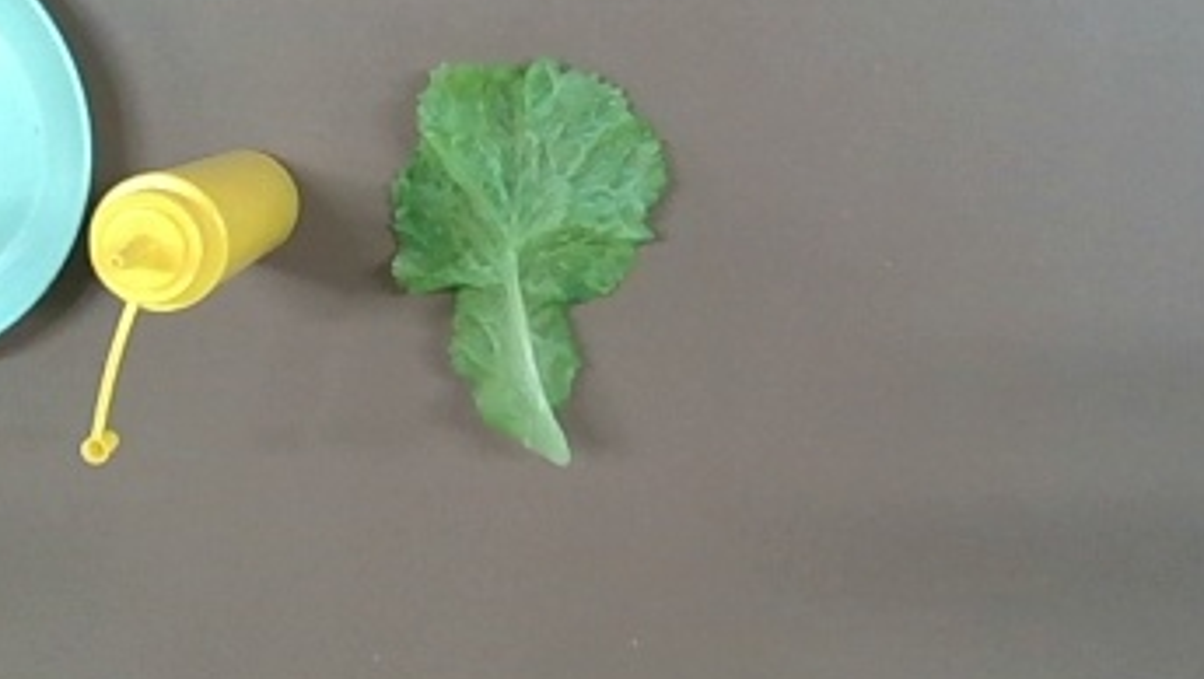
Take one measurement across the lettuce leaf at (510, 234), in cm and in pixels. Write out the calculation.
Physical span ≈ 14.2 cm
Opposite edges: (457, 374), (574, 66)
Apparent span = √((574 − 457)² + (374 − 66)²) = 329 px
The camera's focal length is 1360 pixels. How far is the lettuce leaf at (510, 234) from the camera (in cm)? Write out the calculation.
Depth = focal length × physical span / apparent span = 1360 × 14.2 / 329 = 58.7 cm
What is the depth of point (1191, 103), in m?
0.583
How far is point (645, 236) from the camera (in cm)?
58.7
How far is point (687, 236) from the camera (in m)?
0.599
